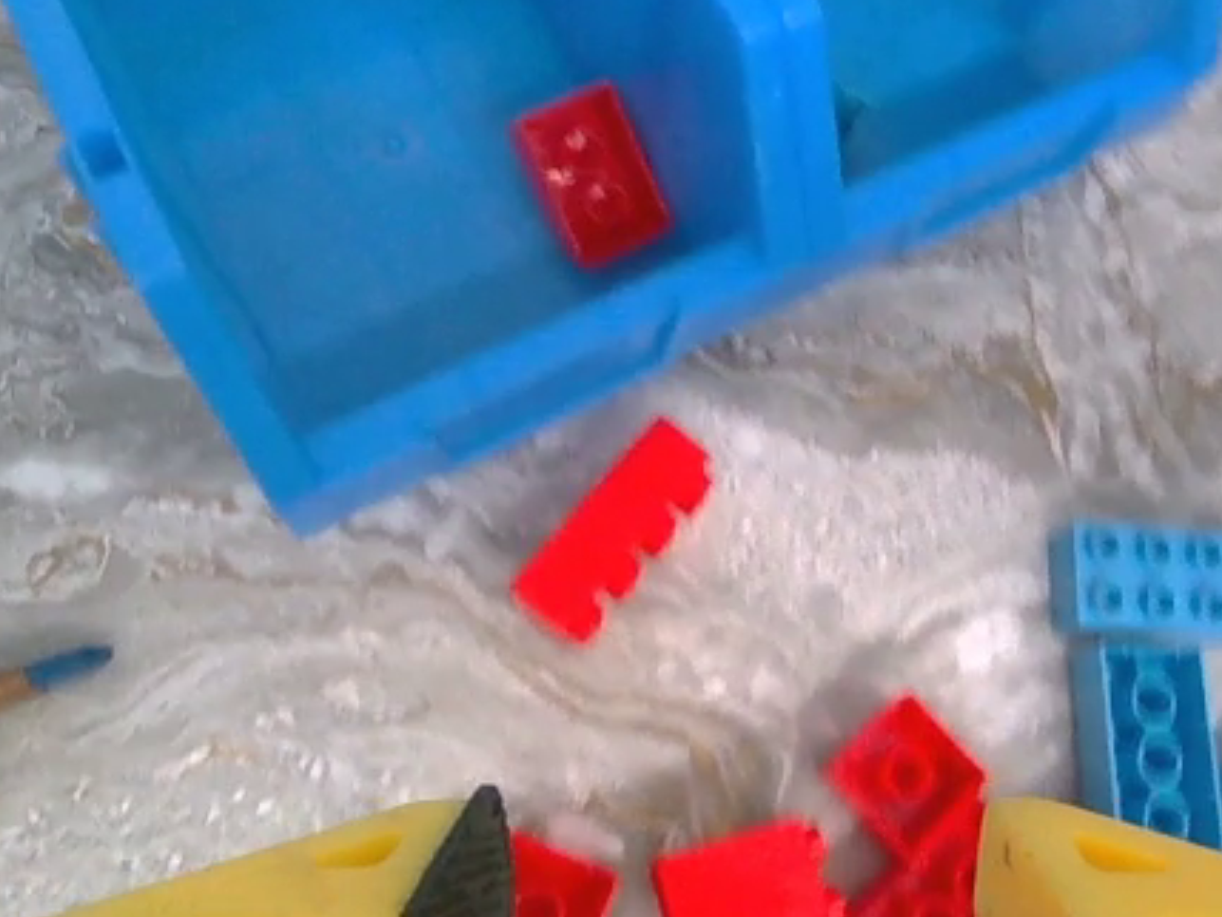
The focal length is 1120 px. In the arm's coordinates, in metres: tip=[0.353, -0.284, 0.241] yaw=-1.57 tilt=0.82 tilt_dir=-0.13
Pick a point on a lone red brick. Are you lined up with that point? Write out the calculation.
Lone red brick: at (613, 528)
Where the gripper would land, going straight down: (618, 864)
Offset right in the image ≈ -0.006 m
Offset up in the image ≈ 0.085 m
Image right, in the arm's axes = (cos(yaw), sin(yaw)) = (cos(-1.57), sin(-1.57)) = (0.001, -1.000)
Image up, in the arm's axes = (-sin(yaw), cos(yaw)) = (1.000, 0.001)
Move = offset right × image right + offset up × image up = -0.006 × (0.001, -1.000) + 0.085 × (1.000, 0.001) = (0.085, 0.006) m
Target = tip + move = (0.353, -0.284) + (0.085, 0.006) = (0.438, -0.278) m
Length of the move = √(0.085² + 0.006²) = 0.085 m
Lined up (within 0.02 m)? 0.085 ≥ 0.02, so no
